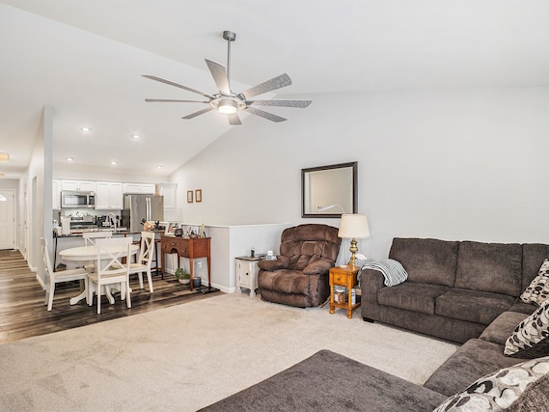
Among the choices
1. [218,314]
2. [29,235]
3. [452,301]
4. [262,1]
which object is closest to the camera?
[262,1]

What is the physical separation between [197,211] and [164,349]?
5155 millimetres

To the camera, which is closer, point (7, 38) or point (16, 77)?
point (7, 38)

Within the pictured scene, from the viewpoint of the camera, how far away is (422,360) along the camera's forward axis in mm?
2756

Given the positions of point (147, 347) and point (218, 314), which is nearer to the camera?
point (147, 347)

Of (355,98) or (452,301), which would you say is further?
(355,98)

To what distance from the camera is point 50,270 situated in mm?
4241

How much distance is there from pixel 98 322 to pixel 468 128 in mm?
4813

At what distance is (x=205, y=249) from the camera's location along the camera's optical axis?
17.7 ft

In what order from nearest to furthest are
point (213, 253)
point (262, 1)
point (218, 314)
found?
point (262, 1) < point (218, 314) < point (213, 253)

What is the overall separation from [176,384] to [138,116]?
4608 millimetres

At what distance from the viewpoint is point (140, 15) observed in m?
2.99

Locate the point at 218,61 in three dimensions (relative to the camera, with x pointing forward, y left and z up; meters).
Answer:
(3.83, 0.66, 1.70)

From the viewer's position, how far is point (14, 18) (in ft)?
10.8

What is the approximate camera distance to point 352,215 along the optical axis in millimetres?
4074

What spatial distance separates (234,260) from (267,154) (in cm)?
206

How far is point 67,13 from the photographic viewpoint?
3151mm

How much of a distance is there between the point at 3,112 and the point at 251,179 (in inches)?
155

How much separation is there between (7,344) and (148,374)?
168 cm

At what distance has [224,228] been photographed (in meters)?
5.17

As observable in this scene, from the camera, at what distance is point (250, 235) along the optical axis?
17.5 feet

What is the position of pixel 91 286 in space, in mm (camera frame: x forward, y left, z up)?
(4488, 2506, -1096)

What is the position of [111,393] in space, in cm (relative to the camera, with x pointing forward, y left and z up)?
(233, 116, -133)
